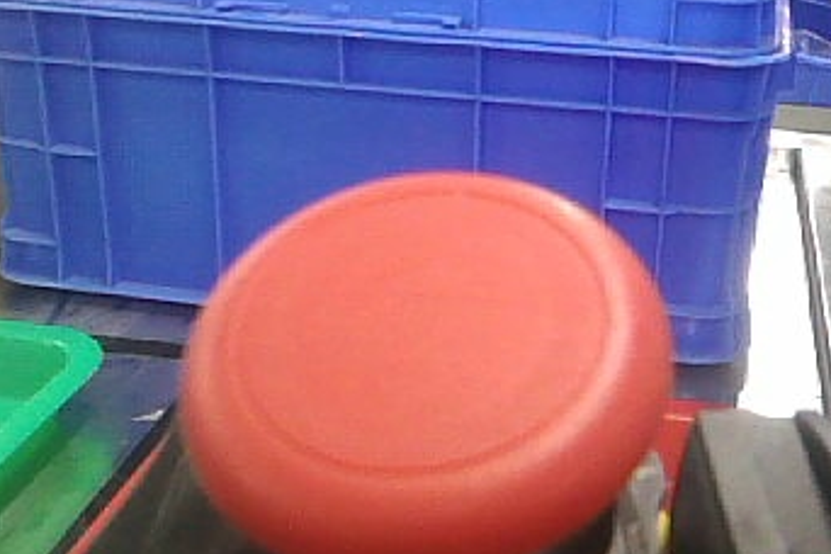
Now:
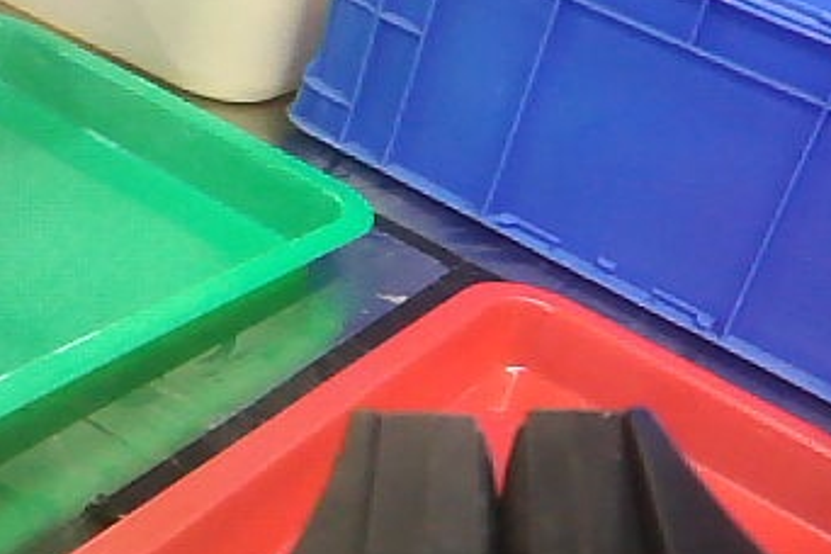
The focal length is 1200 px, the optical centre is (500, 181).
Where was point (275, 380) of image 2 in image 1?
[47, 545]
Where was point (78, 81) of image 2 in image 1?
out of view
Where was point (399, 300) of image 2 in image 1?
[157, 415]
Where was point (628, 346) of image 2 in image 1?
hidden
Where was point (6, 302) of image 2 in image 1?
out of view
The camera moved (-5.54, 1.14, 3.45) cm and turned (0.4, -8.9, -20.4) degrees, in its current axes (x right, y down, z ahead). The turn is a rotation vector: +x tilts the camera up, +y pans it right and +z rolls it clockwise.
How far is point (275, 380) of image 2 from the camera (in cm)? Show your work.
Same point in image 1: (47, 545)
Lens distortion: small
With the camera's turn undone = (47, 545) rotated by (-0.4, 8.9, 20.4) degrees = (153, 395)
Shift in x = 153 - 275 = -122 px
Pixels from centre = 153 - 500 = -347 px
Depth = (focal length * move right - pixels from centre * move ahead) / shift = (1200 * (-5.54) - (-347) * 3.45) / (-122) = (-6648 - (-1197.15)) / (-122) = -5450.85 / (-122) = 44.7 cm
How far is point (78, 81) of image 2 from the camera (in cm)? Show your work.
Same point in image 1: out of view, so can't triangulate
Depth ≈ 59.9 cm
